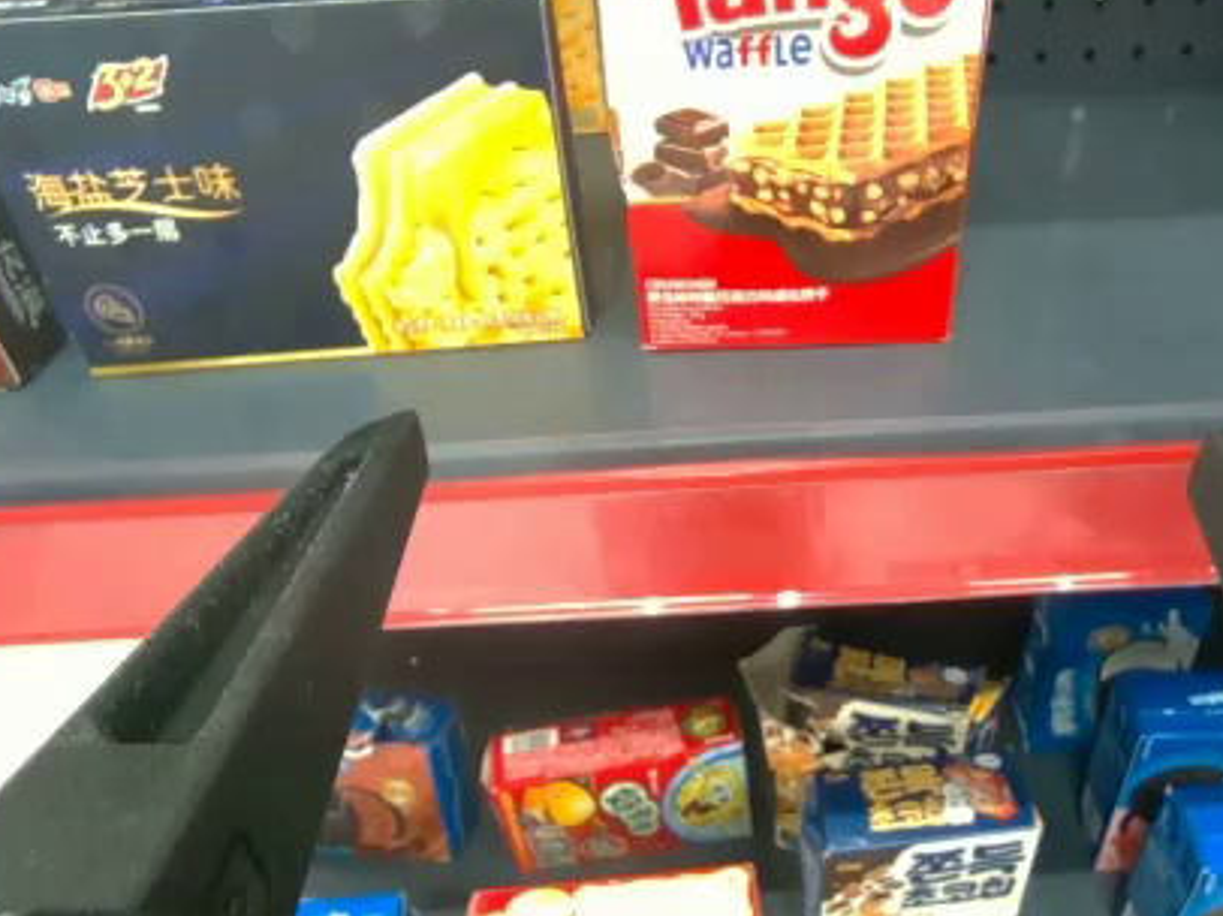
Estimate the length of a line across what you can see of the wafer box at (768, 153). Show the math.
Physical size ≈ 9.1 cm
Opposite edges: (619, 153), (974, 153)
Size in pixels = 974 − 619 = 355 px
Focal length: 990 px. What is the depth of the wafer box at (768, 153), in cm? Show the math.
Depth = focal length × physical size / size in pixels = 990 × 9.1 / 355 = 25.4 cm
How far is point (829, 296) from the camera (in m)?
0.272
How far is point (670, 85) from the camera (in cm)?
24.1
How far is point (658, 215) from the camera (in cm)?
25.9
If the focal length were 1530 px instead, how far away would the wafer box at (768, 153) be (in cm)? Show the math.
Depth = focal length × physical size / size in pixels = 1530 × 9.1 / 355 = 39.2 cm
